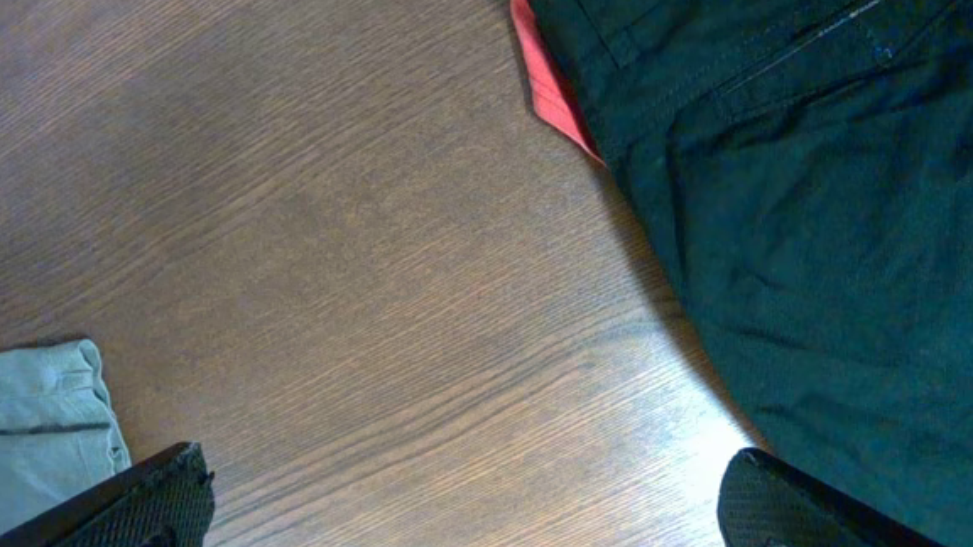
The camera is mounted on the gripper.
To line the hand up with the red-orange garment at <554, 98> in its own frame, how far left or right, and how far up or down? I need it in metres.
Right 0.047 m, up 0.034 m.
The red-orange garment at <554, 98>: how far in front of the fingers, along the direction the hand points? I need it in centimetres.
About 23.5 cm.
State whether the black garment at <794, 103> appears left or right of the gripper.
Right.
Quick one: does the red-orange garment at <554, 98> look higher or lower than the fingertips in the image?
Higher.
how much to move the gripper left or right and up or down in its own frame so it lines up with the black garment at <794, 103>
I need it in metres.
Right 0.155 m, up 0.037 m.
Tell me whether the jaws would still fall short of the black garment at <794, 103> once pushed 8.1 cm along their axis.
Yes.
